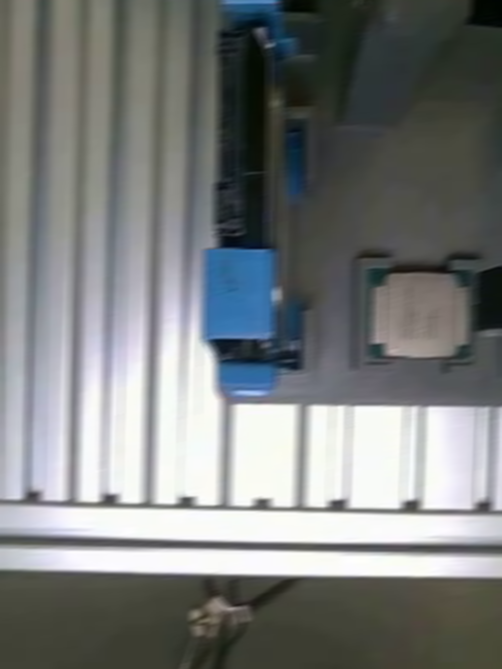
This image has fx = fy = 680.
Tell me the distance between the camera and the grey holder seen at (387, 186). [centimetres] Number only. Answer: 34.8
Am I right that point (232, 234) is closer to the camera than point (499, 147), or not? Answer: Yes.
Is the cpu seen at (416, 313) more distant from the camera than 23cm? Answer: Yes.
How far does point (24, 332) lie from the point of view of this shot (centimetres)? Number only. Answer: 36.3
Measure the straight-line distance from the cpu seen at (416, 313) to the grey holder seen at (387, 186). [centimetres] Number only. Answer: 6.8
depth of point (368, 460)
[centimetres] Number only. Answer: 35.7
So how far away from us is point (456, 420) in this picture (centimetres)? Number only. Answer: 35.5
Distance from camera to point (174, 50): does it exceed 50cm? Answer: No.
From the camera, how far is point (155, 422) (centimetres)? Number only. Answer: 36.2
